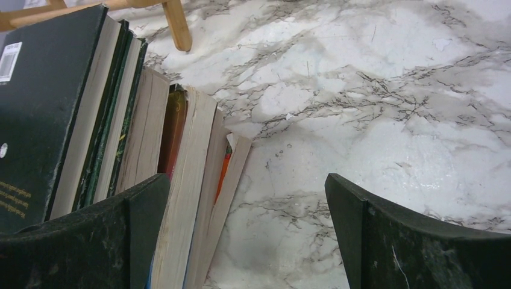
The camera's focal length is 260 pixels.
In which direction and by how much should the end effector translate sideways to align with the black book near (x=55, y=61)? Report lengths in meters. Digits only. Positive means right. -> -0.117
How far in the gripper's pointing direction does the black book near (x=55, y=61) lie beyond the fingertips? Report lengths in meters. Digits only. -> 0.062
